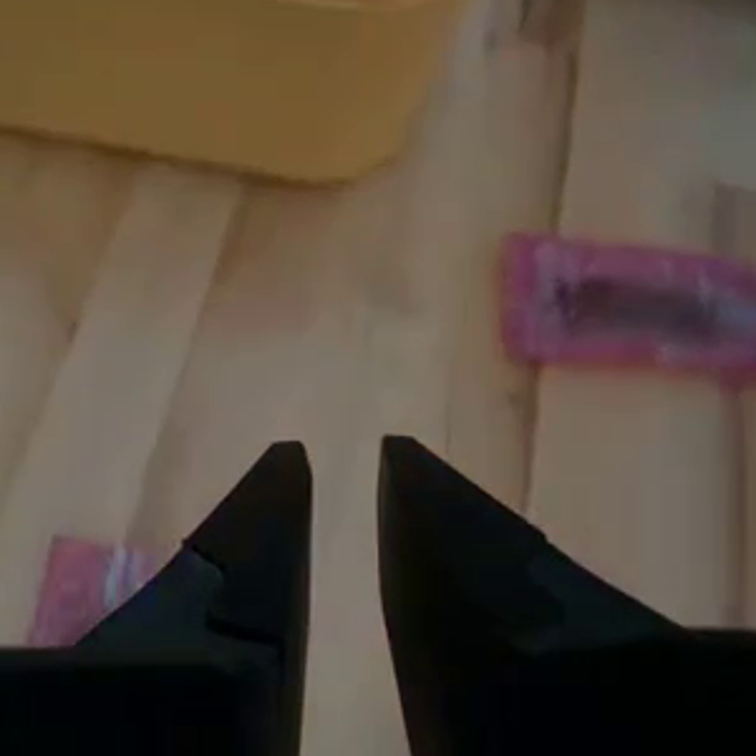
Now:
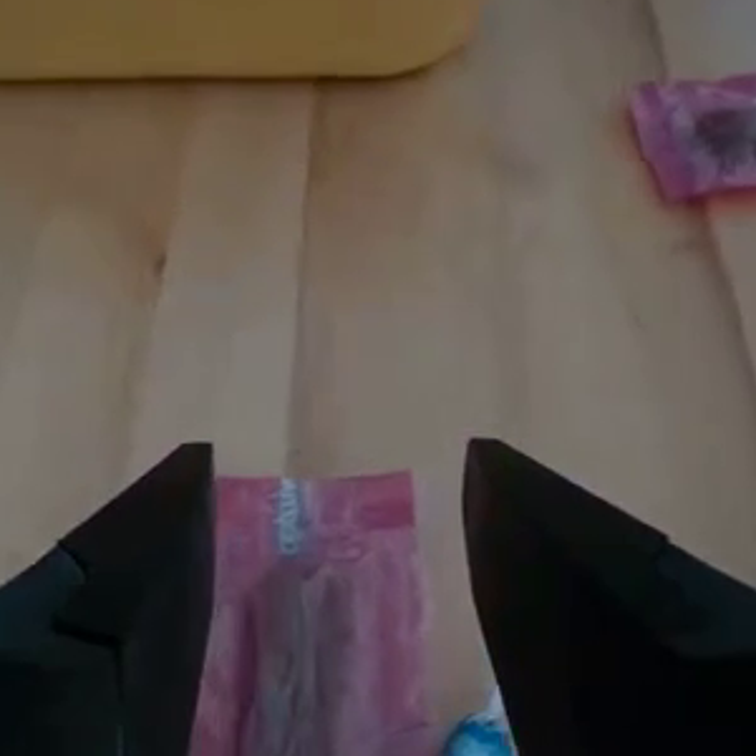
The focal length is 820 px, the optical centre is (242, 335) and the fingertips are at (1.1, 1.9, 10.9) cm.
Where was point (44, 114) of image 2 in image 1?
[7, 159]
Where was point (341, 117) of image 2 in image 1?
[260, 214]
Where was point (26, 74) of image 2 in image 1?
out of view
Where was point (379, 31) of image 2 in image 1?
[301, 153]
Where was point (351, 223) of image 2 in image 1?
[242, 319]
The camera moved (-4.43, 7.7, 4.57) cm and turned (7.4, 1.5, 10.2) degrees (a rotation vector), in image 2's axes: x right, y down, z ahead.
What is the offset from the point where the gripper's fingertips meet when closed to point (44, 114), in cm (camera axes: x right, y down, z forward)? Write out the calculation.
In image 1: (7, 159)
Lens distortion: small
With the camera's turn undone = (7, 159) rotated by (-7.4, -1.5, -10.2) degrees = (-30, 311)
Parallax in y = 311 - 114 = 197 px
Pixels from centre = 311 - 335 = -24 px
Depth = (focal length · move down - pixels from centre · move ahead) / parallax = (820 · 7.7 - (-24) · 4.57) / 197 = (6314 - (-109.68)) / 197 = 6423.68 / 197 = 32.6 cm
Right of the camera = (x - centre x) · depth / focal length = (44 - 242) · 32.6 / 820 = -7.9 cm
Down from the camera = (y - centre y) · depth / focal length = (114 - 335) · 32.6 / 820 = -8.8 cm
Offset = (right, down, depth) - fingertips = (-7.9, -8.8, 32.6) - (1.1, 1.9, 10.9) = (-9.0, -10.7, 21.7) cm
Between the fingers? no
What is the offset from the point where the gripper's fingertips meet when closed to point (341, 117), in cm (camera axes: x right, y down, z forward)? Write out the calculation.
In image 1: (260, 214)
Lens distortion: small
With the camera's turn undone = (260, 214) rotated by (-7.4, -1.5, -10.2) degrees = (226, 321)
Parallax in y = 321 - 117 = 204 px
Pixels from centre = 321 - 335 = -14 px
Depth = (focal length · move down - pixels from centre · move ahead) / parallax = (820 · 7.7 - (-14) · 4.57) / 204 = (6314 - (-63.98)) / 204 = 6377.98 / 204 = 31.3 cm
Right of the camera = (x - centre x) · depth / focal length = (341 - 242) · 31.3 / 820 = 3.8 cm
Down from the camera = (y - centre y) · depth / focal length = (117 - 335) · 31.3 / 820 = -8.3 cm
Offset = (right, down, depth) - fingertips = (3.8, -8.3, 31.3) - (1.1, 1.9, 10.9) = (2.7, -10.2, 20.4) cm
Between the fingers? no
